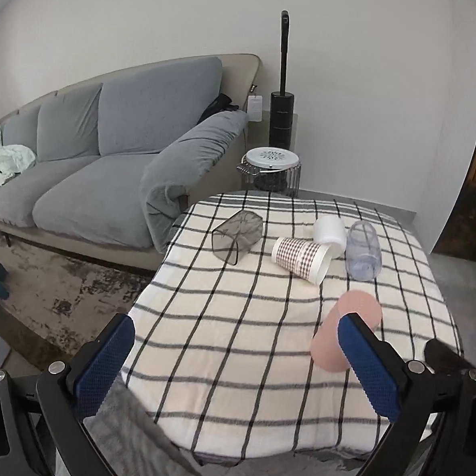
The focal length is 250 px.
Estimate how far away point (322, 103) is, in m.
1.142
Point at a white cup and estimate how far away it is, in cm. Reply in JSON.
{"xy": [329, 231], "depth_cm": 44.2}
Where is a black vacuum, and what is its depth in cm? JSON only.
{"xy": [282, 102], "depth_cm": 96.9}
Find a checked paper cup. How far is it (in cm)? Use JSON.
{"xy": [307, 260], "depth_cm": 39.0}
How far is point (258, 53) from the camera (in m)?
1.013
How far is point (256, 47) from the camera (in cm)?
99.3
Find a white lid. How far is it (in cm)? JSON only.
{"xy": [273, 158], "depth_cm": 76.7}
